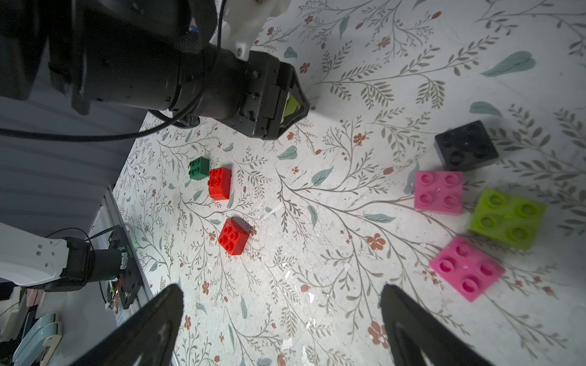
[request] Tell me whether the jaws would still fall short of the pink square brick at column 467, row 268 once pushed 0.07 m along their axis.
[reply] No
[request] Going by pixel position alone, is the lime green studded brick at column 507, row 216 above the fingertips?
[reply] Yes
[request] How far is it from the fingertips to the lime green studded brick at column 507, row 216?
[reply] About 16.6 cm
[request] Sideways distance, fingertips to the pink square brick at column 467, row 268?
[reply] Right 13.3 cm
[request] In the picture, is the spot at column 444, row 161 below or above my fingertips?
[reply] Above
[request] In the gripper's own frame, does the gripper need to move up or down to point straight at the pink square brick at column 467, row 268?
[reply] Down
